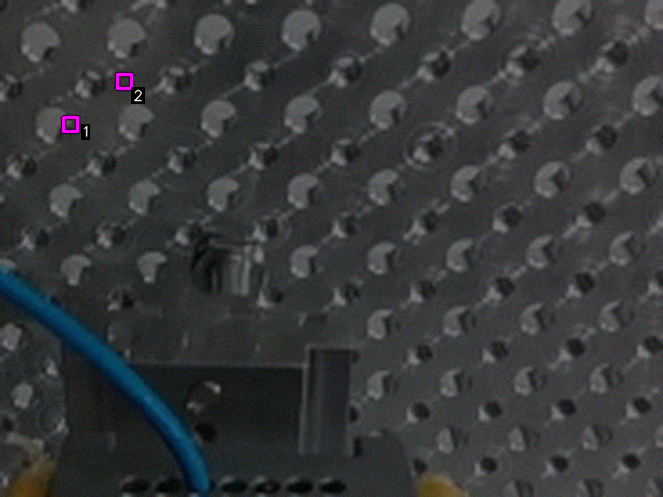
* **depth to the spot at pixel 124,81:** 26.2 centimetres
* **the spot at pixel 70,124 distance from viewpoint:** 26.5 centimetres
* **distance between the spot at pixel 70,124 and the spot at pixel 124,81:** 1.8 centimetres
